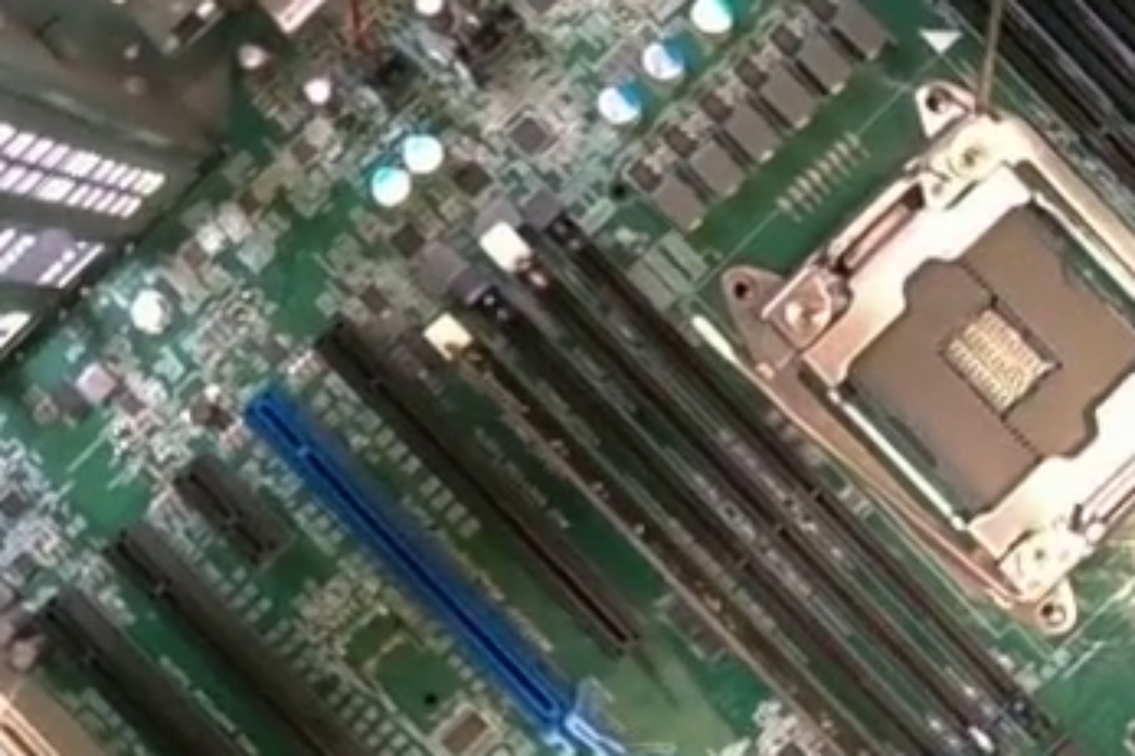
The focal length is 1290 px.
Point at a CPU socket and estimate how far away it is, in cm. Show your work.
Pixel: (1005, 358)
Edge pixels: (863, 486), (1124, 224)
Size in the image = √((1124 − 863)² + (486 − 224)²) = 370 px
Real size ≈ 7.7 cm
Depth = focal length × real size / size in the image = 1290 × 7.7 / 370 = 26.8 cm
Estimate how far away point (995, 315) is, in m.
0.267
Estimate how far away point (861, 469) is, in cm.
25.9
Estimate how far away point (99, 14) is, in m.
0.228
